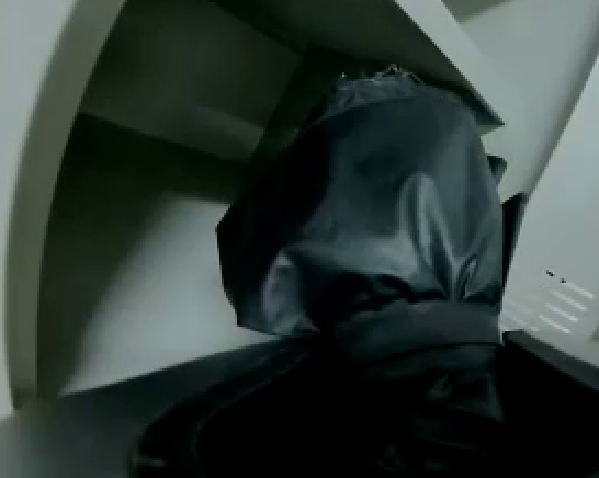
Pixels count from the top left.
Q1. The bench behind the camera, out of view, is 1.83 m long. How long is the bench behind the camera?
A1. The bench is 1.83 m long.

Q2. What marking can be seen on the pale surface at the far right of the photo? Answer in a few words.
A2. Short parallel light stripes

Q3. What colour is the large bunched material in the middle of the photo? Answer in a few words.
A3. Black or very dark grey

Q4. does the camera sit more than 8 centimetres from the spot at pixel (x=367, y=220)
Answer yes or no.
A4. yes

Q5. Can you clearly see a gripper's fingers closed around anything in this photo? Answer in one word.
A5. No

